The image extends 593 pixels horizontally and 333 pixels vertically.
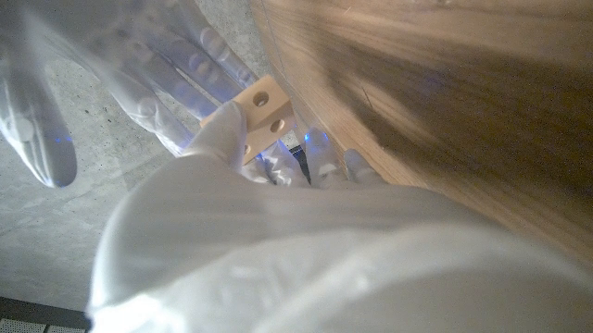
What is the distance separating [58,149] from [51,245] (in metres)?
1.210

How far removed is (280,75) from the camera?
0.604 metres

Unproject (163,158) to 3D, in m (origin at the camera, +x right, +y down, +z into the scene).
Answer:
(-0.512, -0.049, 0.822)

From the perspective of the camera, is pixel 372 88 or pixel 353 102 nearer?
pixel 372 88

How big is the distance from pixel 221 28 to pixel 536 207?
2.487 feet

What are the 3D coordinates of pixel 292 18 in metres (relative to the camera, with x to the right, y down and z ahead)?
(0.001, -0.205, 0.298)

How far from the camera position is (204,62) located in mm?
176

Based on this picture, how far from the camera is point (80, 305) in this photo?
1171 millimetres

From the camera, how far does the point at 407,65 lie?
0.131 meters

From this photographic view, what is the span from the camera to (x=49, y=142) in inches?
4.47

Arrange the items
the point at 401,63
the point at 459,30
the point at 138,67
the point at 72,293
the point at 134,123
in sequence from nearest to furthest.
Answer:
the point at 459,30, the point at 401,63, the point at 138,67, the point at 134,123, the point at 72,293

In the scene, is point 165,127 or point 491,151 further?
point 165,127

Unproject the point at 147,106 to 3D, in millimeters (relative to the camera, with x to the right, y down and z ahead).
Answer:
(-105, -44, 151)

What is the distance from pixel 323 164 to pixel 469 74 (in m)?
0.078

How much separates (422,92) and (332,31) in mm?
120

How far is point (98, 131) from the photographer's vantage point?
2.241ft

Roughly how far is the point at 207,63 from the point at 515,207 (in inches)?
8.80

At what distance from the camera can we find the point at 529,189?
9.3cm

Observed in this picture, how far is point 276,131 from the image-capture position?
0.479 ft

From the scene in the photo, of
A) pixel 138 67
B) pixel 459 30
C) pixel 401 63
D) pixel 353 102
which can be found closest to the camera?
pixel 459 30

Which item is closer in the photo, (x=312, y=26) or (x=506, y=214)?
(x=506, y=214)

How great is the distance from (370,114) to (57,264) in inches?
56.61

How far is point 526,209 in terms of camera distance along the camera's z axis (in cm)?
9.8
